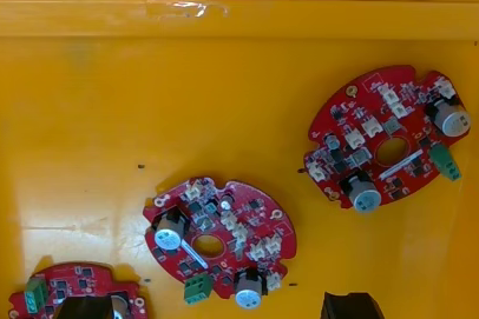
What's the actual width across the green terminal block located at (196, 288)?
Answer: 0.7 inches.
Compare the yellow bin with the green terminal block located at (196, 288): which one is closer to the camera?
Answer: The yellow bin.
